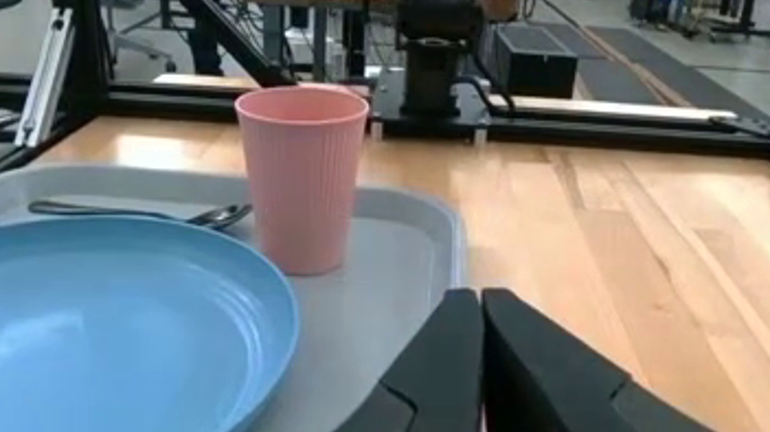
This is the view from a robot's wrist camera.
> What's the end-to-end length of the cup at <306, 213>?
roughly 4.8 inches
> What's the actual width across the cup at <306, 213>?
roughly 2.6 inches
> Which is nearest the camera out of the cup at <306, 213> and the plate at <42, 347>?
the plate
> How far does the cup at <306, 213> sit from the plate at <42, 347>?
roughly 6.3 inches
